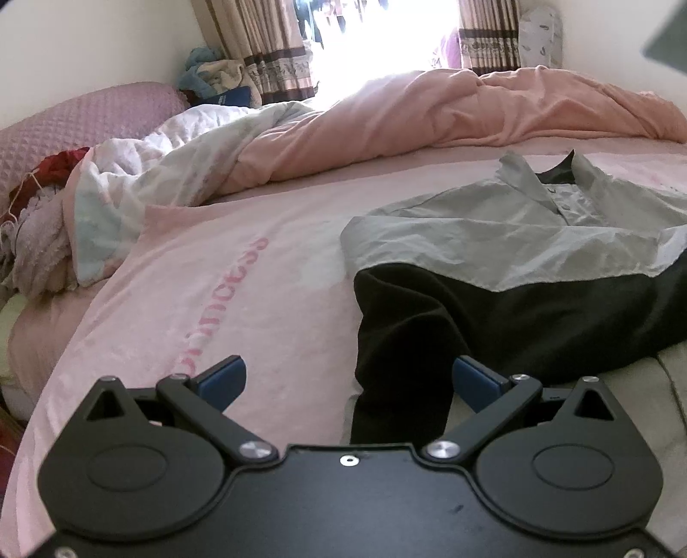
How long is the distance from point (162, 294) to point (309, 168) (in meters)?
0.38

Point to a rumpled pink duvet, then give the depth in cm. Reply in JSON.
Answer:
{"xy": [429, 116], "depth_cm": 58.1}

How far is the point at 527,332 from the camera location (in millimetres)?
188

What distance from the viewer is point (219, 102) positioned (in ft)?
5.47

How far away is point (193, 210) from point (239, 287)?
0.934ft

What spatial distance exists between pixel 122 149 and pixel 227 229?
1.679 ft

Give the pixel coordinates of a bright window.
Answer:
(387, 38)

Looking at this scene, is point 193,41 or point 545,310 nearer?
point 545,310

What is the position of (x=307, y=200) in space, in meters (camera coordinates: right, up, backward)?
(-0.075, 0.132, -0.492)

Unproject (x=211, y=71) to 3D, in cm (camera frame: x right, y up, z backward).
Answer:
(-97.3, 143.1, -165.0)

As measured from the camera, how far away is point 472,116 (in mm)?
585

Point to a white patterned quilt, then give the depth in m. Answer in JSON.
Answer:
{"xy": [171, 162], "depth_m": 0.553}

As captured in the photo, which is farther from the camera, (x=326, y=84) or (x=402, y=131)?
(x=326, y=84)

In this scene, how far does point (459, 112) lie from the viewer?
1.910 feet

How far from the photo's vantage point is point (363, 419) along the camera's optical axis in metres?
0.17

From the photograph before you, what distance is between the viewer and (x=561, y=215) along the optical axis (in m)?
0.30

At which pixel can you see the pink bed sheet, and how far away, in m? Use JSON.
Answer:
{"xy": [240, 300], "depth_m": 0.310}

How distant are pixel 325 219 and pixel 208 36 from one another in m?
2.41

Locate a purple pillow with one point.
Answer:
(80, 116)

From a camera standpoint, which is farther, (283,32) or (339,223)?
(283,32)

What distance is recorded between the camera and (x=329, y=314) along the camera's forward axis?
0.898ft

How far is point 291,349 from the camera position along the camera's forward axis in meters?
0.25
